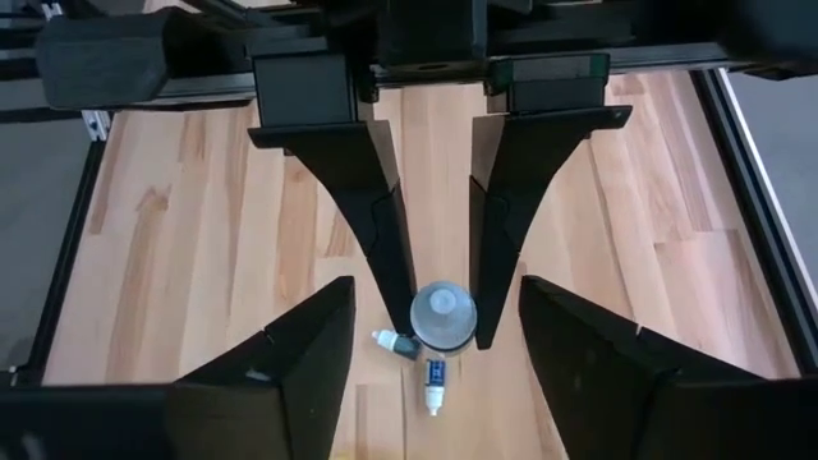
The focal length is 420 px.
* **Image up/down needed from the gripper axis for the blue label:** down
